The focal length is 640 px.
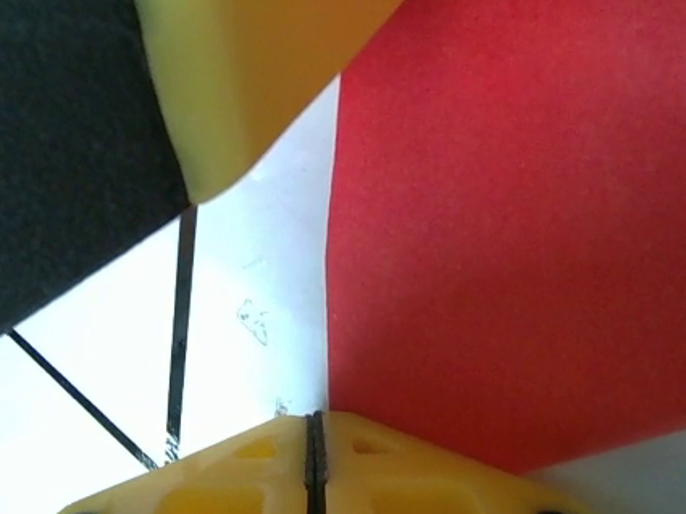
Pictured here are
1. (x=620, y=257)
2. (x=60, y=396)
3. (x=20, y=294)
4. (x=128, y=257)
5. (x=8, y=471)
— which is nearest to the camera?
(x=20, y=294)

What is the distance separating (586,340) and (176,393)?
78 millimetres

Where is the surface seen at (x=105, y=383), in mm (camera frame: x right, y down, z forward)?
(-51, 27, 136)

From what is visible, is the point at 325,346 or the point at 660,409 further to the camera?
the point at 325,346

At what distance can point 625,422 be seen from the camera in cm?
6.9

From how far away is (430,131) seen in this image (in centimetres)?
7.1

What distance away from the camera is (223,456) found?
0.077 meters

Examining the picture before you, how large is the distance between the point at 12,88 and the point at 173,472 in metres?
0.051

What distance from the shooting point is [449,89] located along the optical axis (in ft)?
0.222

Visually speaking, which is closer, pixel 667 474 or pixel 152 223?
pixel 152 223

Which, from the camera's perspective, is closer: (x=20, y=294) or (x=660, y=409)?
(x=20, y=294)

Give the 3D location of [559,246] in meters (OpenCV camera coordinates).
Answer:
(0.022, -0.001, 0.066)

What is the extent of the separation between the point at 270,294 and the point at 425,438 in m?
0.030

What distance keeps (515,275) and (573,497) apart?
0.027m

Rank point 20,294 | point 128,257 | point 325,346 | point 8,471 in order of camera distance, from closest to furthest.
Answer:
1. point 20,294
2. point 325,346
3. point 128,257
4. point 8,471

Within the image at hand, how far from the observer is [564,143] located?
62mm

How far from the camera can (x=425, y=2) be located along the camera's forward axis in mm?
66

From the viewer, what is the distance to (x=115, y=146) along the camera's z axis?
1.56 inches

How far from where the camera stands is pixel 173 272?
4.28 inches

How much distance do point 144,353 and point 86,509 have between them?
5.8 cm

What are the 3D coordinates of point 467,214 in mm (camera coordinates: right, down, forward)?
(14, -5, 71)

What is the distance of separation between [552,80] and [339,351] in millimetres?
46

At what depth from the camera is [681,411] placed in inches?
2.54
